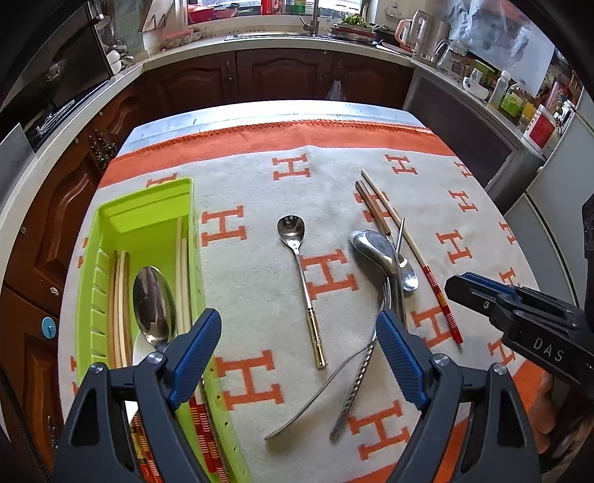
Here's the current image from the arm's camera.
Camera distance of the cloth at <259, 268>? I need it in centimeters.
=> 20.1 cm.
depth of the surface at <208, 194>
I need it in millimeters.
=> 243 mm.
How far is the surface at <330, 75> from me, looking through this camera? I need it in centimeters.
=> 69.6 cm.
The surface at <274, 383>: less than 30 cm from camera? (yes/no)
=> Yes.
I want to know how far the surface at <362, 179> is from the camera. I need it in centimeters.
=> 27.6 cm.
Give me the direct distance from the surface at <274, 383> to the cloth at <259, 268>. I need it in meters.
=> 0.100 m.
